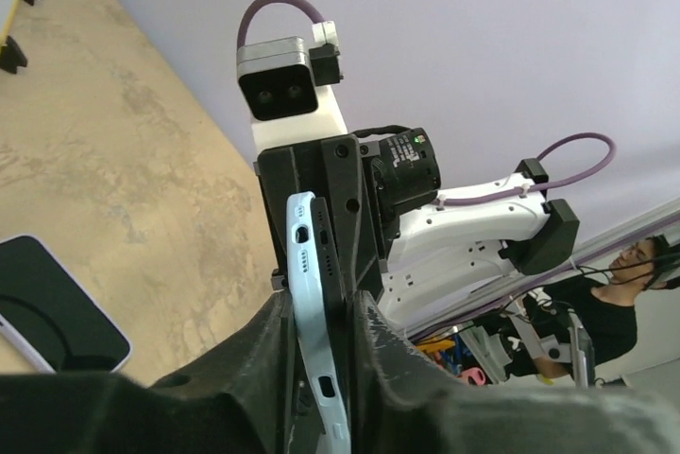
1. What's the range from the camera to the phone located at (10, 276)?
A: 6.1 cm
B: 10.8 cm
C: 19.1 cm
D: 34.0 cm
D
2. Where's the phone located at (10, 276) relative to the claw, left or right?
A: right
B: left
B
